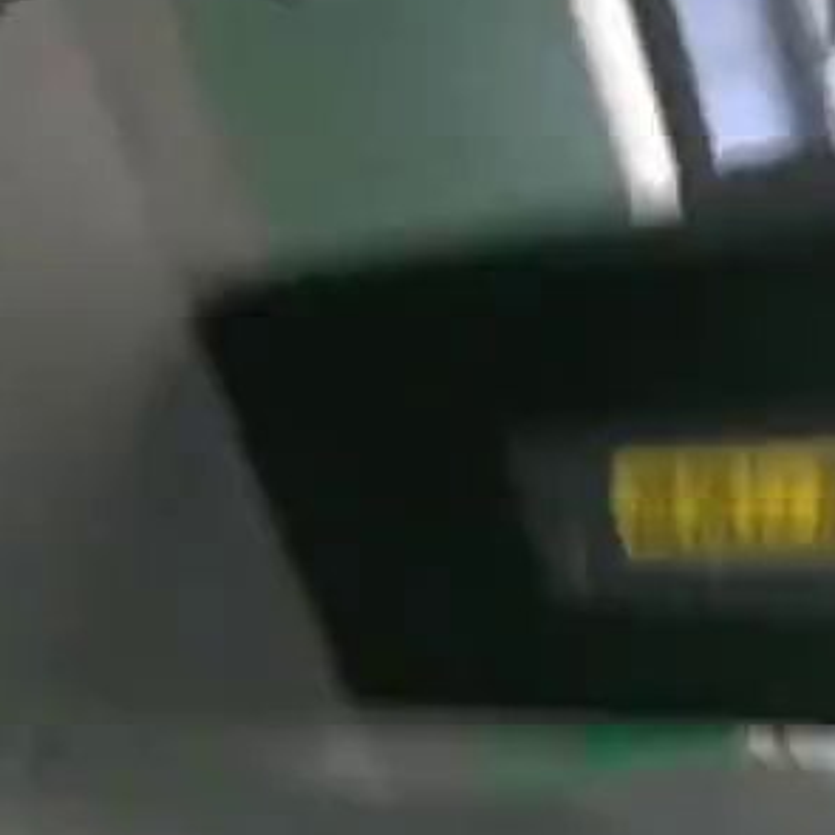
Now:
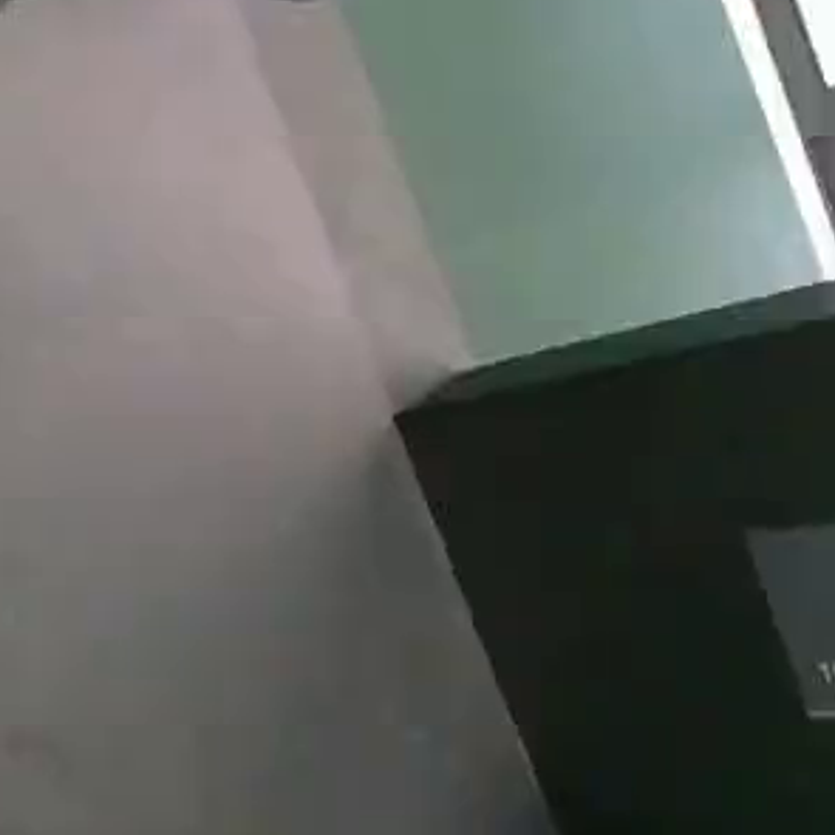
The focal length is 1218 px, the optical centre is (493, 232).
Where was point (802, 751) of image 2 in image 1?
[542, 609]
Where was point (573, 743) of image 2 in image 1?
[351, 596]
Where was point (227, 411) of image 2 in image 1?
[26, 324]
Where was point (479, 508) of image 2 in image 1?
[269, 397]
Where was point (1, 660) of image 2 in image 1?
out of view
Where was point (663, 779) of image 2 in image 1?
[427, 627]
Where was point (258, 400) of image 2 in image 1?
[57, 310]
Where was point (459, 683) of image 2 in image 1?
[250, 548]
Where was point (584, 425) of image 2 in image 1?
[363, 333]
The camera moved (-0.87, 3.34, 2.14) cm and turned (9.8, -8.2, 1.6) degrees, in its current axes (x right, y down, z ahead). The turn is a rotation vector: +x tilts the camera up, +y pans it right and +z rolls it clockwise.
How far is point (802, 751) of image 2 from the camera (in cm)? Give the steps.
In image 1: (542, 609)
Lens distortion: small
Corrected for the turn = (542, 609) rotated by (-9.8, 8.2, -1.6) degrees = (744, 858)
Disparity in y = 858 - 751 = 107 px
Pixels from centre = 858 - 232 = 626 px
Depth = (focal length · move down - pixels from centre · move ahead) / disparity = (1218 · 3.34 - 626 · 2.14) / 107 = (4068.12 - 1339.64) / 107 = 2728.48 / 107 = 25.5 cm
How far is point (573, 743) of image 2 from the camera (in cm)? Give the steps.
In image 1: (351, 596)
Lens distortion: small
Corrected for the turn = (351, 596) rotated by (-9.8, 8.2, -1.6) degrees = (536, 837)
Disparity in y = 837 - 743 = 94 px
Pixels from centre = 837 - 232 = 605 px
Depth = (focal length · move down - pixels from centre · move ahead) / disparity = (1218 · 3.34 - 605 · 2.14) / 94 = (4068.12 - 1294.7) / 94 = 2773.42 / 94 = 29.5 cm
